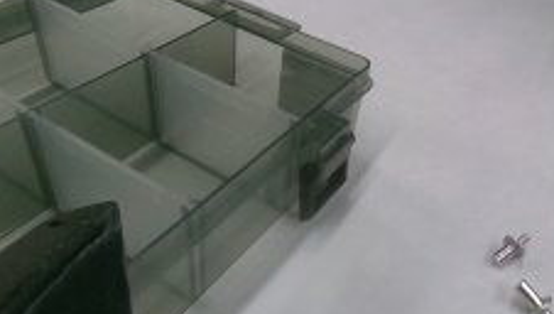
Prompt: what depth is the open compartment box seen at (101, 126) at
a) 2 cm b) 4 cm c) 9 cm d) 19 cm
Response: d

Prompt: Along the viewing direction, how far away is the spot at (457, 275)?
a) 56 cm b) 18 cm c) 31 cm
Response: b

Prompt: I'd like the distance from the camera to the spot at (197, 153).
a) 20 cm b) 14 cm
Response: a

